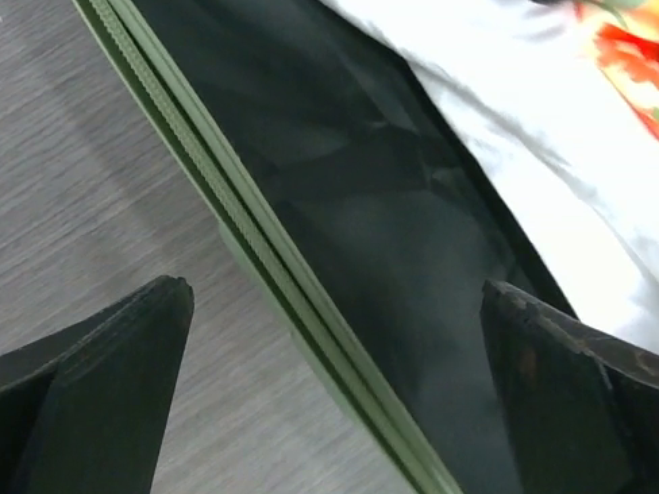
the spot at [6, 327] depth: 24cm
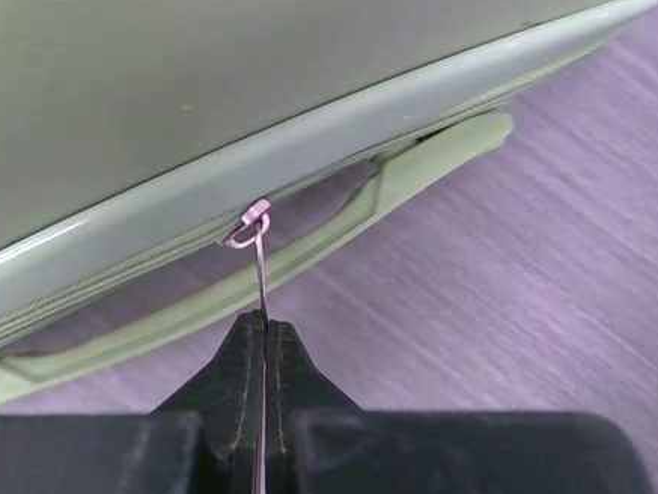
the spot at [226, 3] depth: 7cm
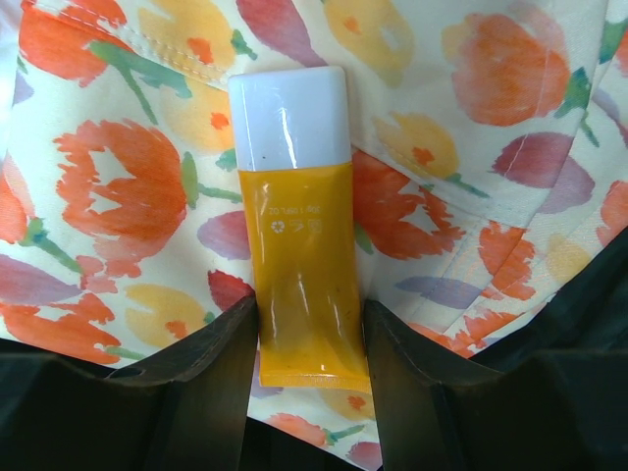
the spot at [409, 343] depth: 9cm
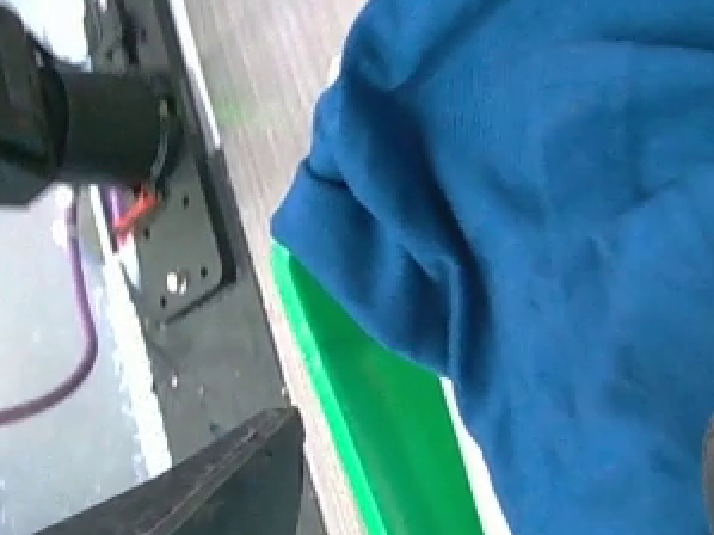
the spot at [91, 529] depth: 10cm
